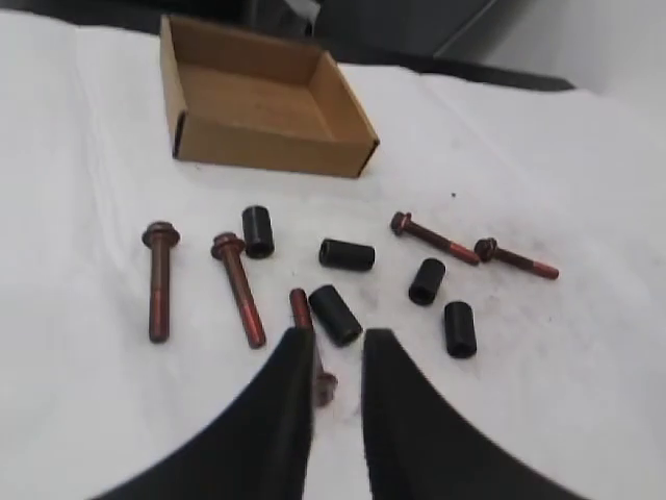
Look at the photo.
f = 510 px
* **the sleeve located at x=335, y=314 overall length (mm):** 36
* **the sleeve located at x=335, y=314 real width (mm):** 18
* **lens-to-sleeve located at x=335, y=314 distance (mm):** 285
